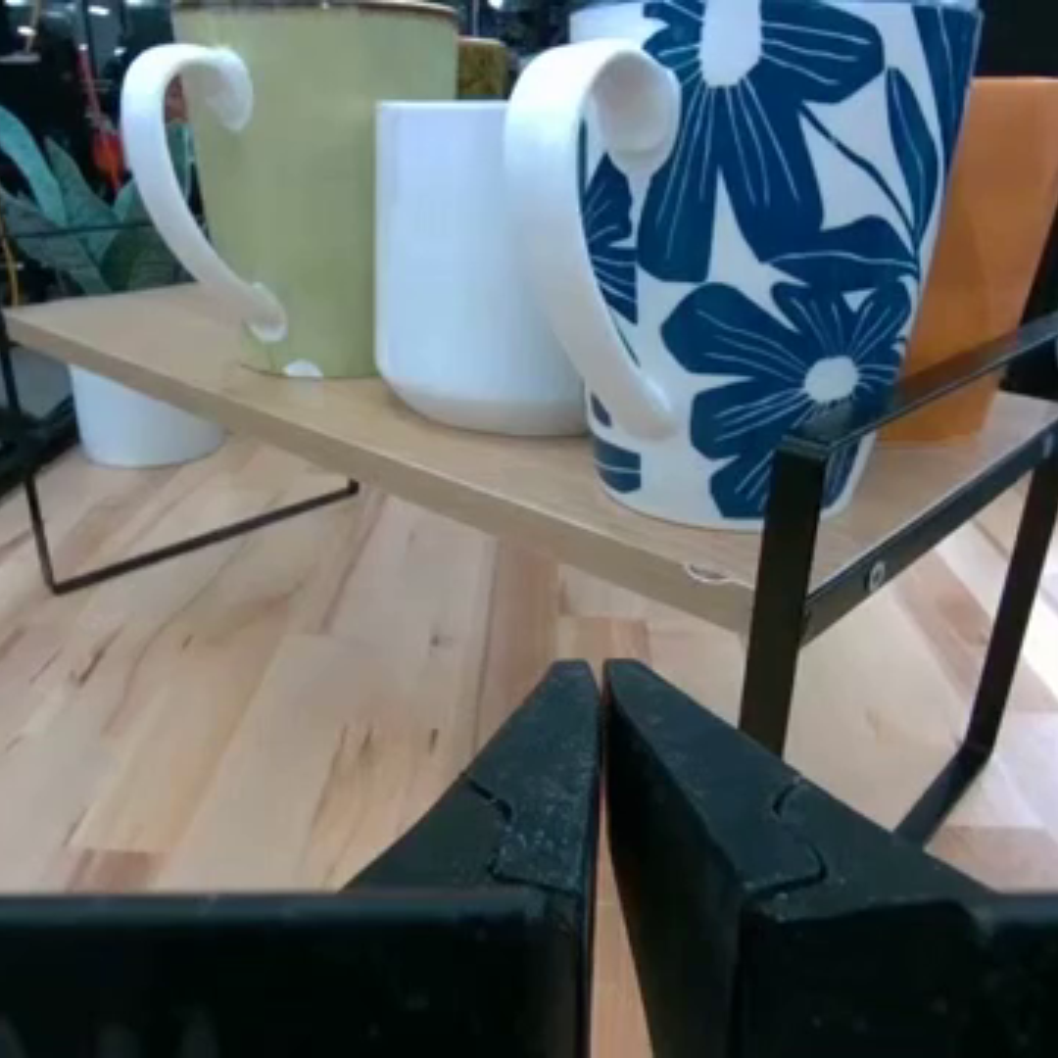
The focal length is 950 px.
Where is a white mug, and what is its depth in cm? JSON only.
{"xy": [471, 357], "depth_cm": 27.3}
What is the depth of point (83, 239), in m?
0.623
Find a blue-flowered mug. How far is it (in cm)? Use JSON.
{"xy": [724, 254], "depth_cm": 19.5}
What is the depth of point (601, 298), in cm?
18.9
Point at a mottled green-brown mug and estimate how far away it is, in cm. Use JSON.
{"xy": [286, 69], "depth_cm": 29.4}
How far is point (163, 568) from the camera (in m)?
0.541
